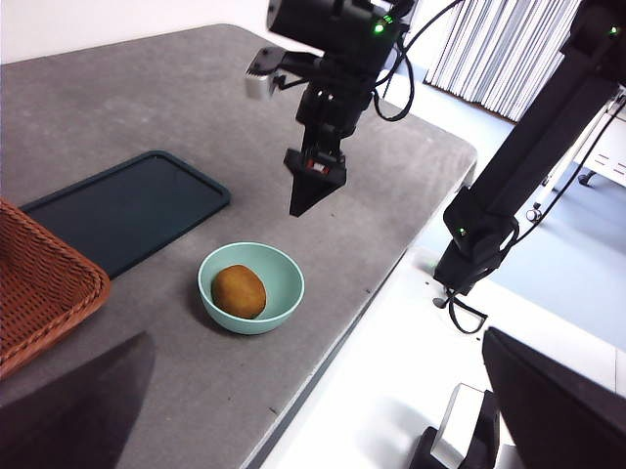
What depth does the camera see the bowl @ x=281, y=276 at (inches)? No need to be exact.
It's roughly 22 in from the lens.
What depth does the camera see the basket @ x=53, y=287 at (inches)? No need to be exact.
It's roughly 18 in from the lens.
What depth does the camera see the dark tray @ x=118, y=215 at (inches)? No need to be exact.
It's roughly 24 in from the lens.
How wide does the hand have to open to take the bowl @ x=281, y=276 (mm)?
That'd be about 120 mm.
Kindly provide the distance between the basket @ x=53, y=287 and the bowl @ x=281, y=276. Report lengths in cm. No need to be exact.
Roughly 24 cm.
